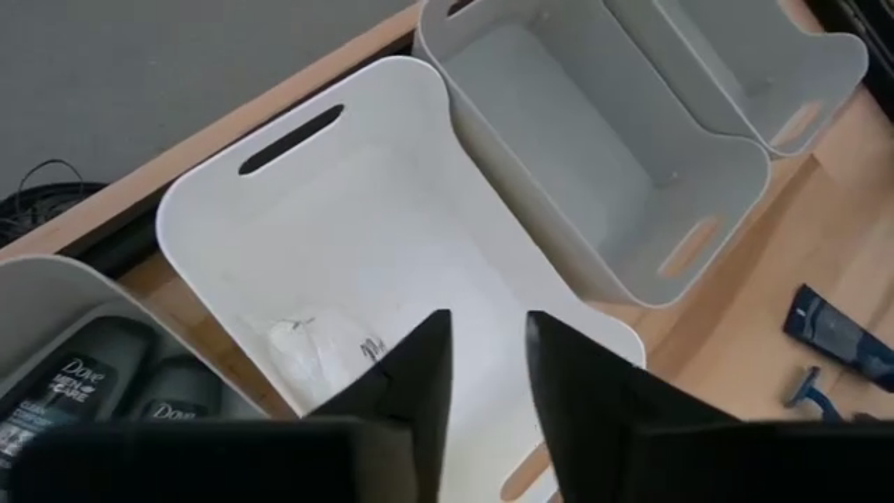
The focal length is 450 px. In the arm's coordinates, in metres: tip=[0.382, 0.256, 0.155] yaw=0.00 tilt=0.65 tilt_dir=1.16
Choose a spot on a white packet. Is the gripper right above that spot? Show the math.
White packet: pixel (310, 351)
Going straight down, the gripper lands at: (389, 353)
Gap right in the picture: about -0.042 m
Gap up in the picture: about -0.001 m
Picture right, in the arm's axes = (cos(yaw), sin(yaw)) = (cos(0.00), sin(0.00)) = (1.000, 0.000)
Picture up, in the arm's axes = (-sin(yaw), cos(yaw)) = (0.000, 1.000)
Move = gap right * picture right + gap up * picture up = -0.042 * (1.000, 0.000) + (-0.001) * (0.000, 1.000) = (-0.042, -0.001) m
Goal = tip + move = (0.382, 0.256) + (-0.042, -0.001) = (0.340, 0.255) m
Distance to move = sqrt((-0.042)^2 + (-0.001)^2) = 0.042 m
Lined up (within 0.02 m)? 0.042 >= 0.02, so no
